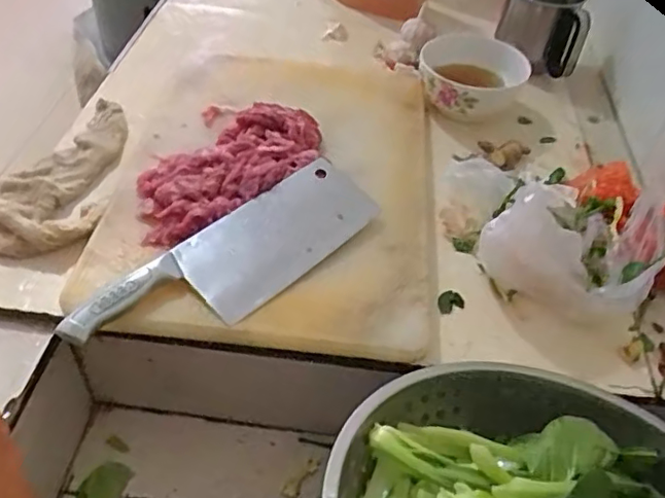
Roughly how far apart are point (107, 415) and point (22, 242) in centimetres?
18.7

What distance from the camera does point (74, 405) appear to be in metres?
0.579

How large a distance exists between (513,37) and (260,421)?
0.632 meters

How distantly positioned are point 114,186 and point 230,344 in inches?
8.64

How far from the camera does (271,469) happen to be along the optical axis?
57.1 cm

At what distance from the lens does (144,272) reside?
50.9cm

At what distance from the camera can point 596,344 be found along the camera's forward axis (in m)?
0.535

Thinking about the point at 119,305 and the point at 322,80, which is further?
the point at 322,80

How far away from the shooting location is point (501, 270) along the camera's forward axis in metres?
0.544

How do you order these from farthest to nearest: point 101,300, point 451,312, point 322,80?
point 322,80, point 451,312, point 101,300

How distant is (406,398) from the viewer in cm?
47.0

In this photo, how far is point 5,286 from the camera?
0.538 m

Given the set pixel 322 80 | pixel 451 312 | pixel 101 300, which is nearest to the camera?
pixel 101 300

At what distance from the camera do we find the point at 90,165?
642 mm

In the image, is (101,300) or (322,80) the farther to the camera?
(322,80)

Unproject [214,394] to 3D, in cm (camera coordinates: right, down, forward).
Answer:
(-11.3, 14.0, 58.6)

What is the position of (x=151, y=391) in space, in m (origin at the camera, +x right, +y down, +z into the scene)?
(-0.176, 0.139, 0.595)

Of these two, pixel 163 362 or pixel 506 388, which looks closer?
pixel 506 388

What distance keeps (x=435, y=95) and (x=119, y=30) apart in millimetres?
668

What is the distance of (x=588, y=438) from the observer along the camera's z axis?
446mm

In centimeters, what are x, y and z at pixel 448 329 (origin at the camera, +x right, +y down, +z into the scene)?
(10.0, 7.0, 53.0)

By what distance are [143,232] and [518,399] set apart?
0.357 metres

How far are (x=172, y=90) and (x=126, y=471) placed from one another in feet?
1.439
